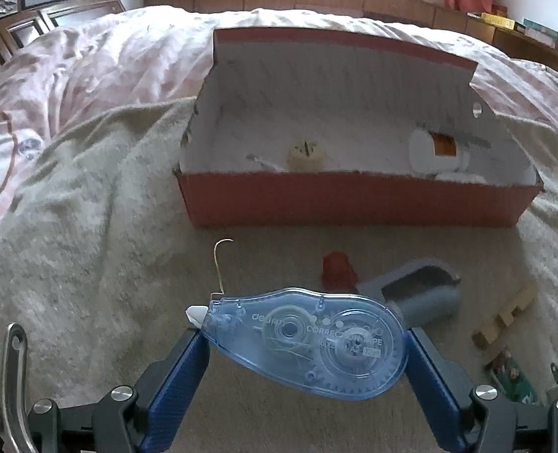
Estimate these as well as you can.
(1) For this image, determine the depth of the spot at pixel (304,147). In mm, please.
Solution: 240
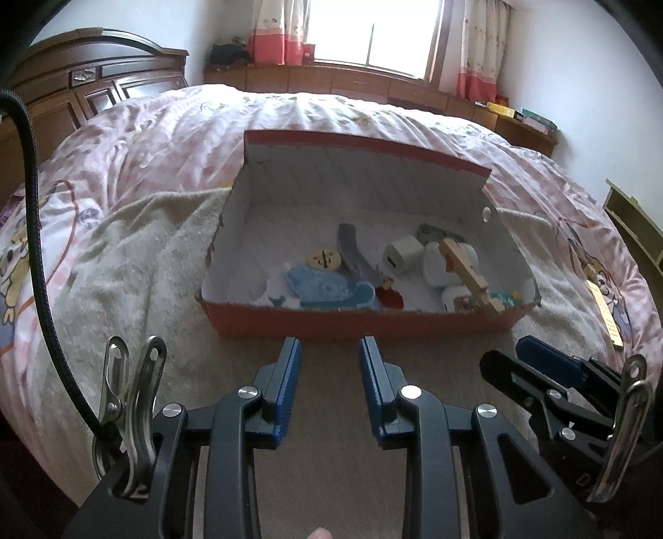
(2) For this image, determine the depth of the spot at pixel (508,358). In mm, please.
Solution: 102
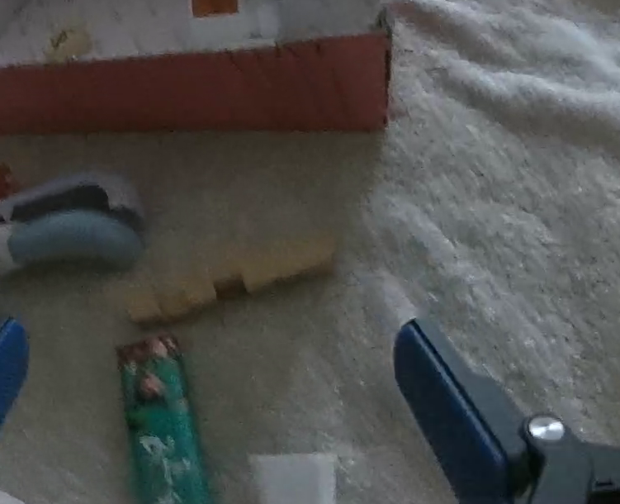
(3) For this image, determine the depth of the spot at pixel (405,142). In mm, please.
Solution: 216
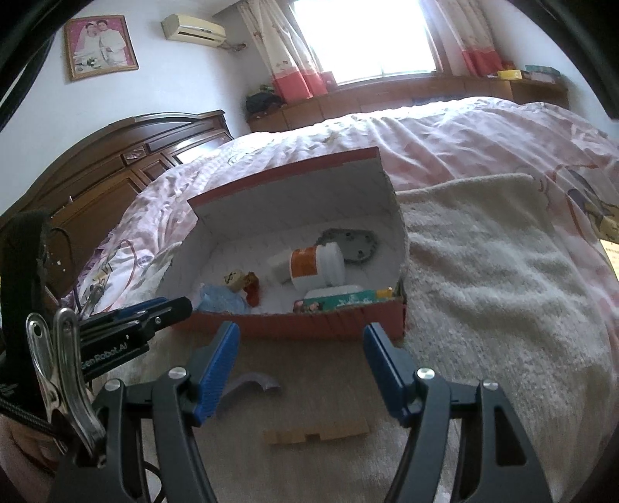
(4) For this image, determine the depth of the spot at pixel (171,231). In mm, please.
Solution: 591
